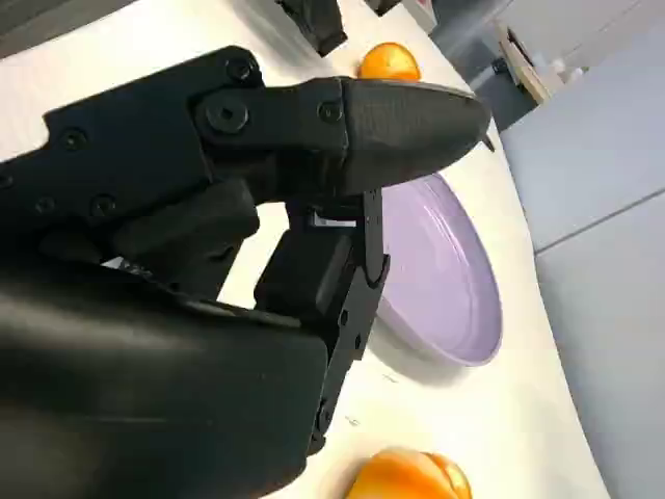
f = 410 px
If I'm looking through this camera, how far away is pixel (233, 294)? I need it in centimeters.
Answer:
19
